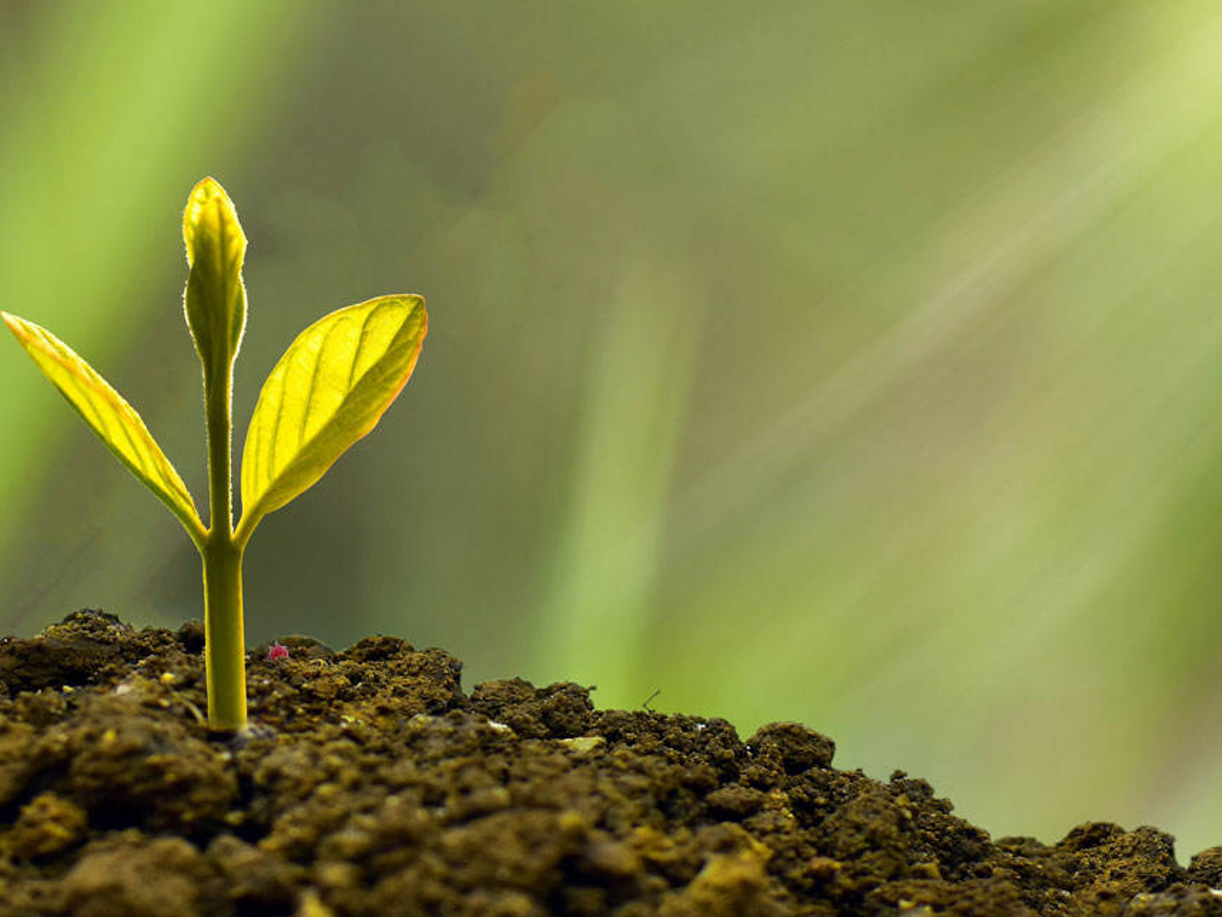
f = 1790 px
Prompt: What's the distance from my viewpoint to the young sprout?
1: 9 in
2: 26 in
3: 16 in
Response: 1

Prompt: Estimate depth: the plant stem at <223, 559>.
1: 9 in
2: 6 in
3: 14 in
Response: 1

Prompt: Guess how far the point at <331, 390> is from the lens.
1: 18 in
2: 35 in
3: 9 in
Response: 3

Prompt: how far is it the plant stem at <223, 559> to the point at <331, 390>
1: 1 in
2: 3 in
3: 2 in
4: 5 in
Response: 1

